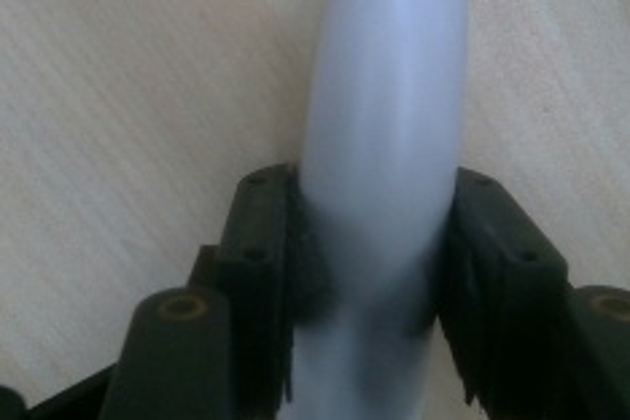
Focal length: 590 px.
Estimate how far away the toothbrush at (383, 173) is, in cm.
8.7
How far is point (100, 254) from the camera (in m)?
0.114
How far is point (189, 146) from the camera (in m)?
0.108
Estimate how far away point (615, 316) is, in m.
0.068
